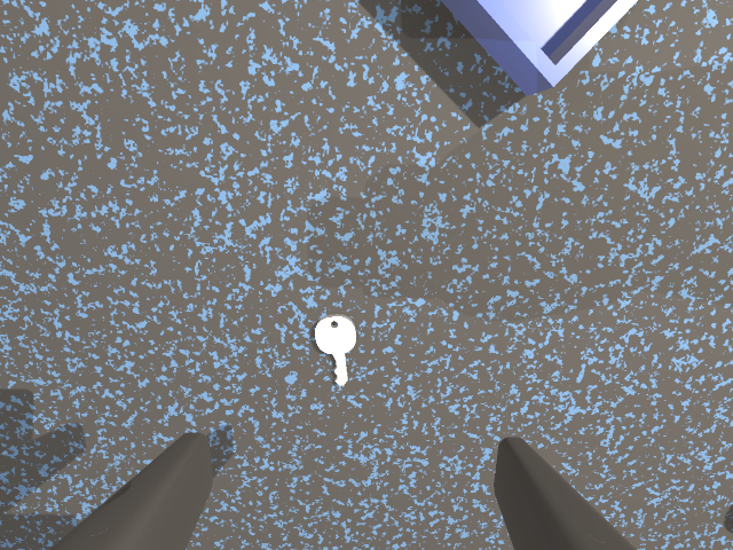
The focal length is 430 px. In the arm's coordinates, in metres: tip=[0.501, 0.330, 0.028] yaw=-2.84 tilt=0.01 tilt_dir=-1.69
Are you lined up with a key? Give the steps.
Key: pixel (337, 342)
Spot straight below the gripper: (359, 292)
Gap right in the image ~ -0.011 m
Gap up in the image ~ -0.027 m
Image right, in the arm's axes = (cos(yaw), sin(yaw)) = (cos(-2.84), sin(-2.84)) = (-0.955, -0.297)
Image up, in the arm's axes = (-sin(yaw), cos(yaw)) = (0.297, -0.955)
Move = gap right * image right + gap up * image up = -0.011 * (-0.955, -0.297) + (-0.027) * (0.297, -0.955) = (0.002, 0.029) m
Goal = tip + move = (0.501, 0.330) + (0.002, 0.029) = (0.503, 0.359) m
Length of the move = sqrt(0.002**2 + 0.029**2) = 0.029 m
Lined up (within 0.02 m)? 0.029 >= 0.02, so no
